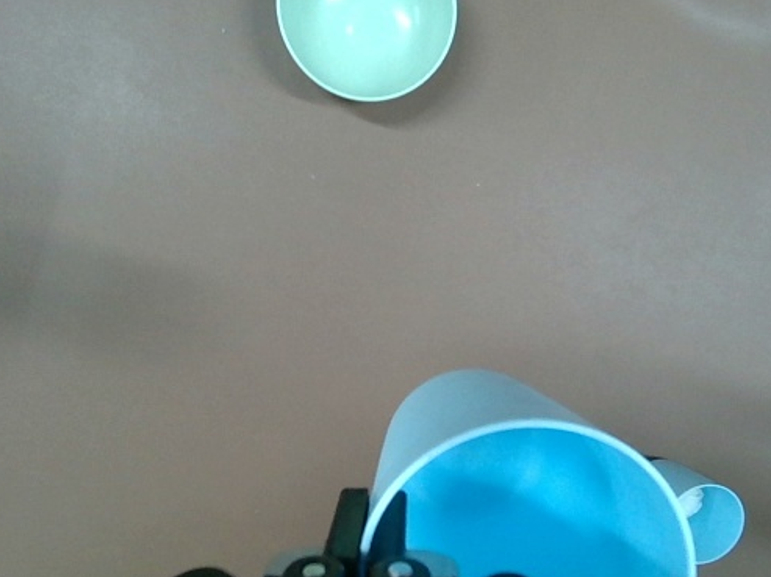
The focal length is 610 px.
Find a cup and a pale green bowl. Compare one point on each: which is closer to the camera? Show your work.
Cup: pixel (518, 487), depth ≈ 21.5 cm
Pale green bowl: pixel (365, 2), depth ≈ 49.0 cm
Comparison: 21.5 < 49.0
Closer: cup
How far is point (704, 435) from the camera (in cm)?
60.8
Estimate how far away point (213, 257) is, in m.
0.52
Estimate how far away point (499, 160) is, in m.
0.54
